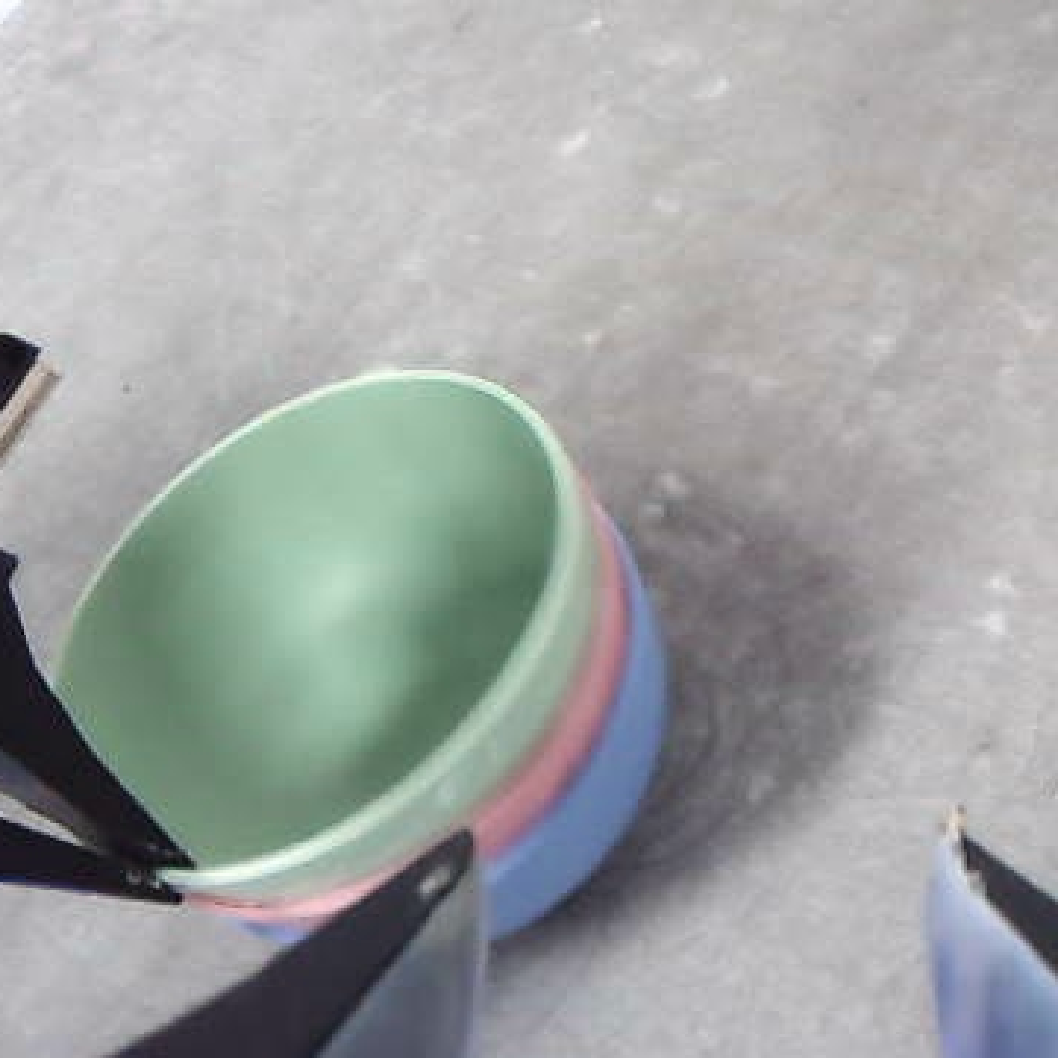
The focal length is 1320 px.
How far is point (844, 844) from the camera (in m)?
0.371
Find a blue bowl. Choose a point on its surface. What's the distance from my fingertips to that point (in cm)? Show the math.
Where the fingertips would meet: at (707, 863), depth: about 13.4 cm
Blue bowl: at (562, 847), depth: about 32.1 cm
Forward = object depth - fingertip depth = 32.1 - 13.4 = 18.7 cm
Right of the fingertips: about -3.5 cm
Down from the fingertips: about 3.2 cm
Straight-line distance = sqrt(forward^2 + right^2 + down^2) = sqrt(18.7^2 + (-3.5)^2 + 3.2^2) = 19.3 cm
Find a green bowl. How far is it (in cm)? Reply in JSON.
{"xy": [327, 639], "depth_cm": 39.7}
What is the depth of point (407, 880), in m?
0.115
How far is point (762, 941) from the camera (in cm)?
36.4
